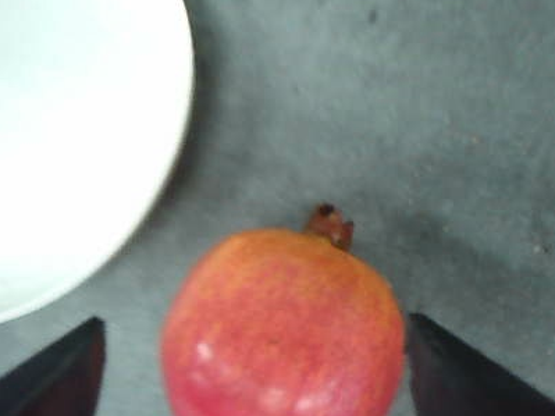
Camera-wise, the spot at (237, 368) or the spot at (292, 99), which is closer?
spot at (237, 368)

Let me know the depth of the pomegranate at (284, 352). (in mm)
170

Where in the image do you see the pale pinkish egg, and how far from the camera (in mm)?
no pale pinkish egg in this image

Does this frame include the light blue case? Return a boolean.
false

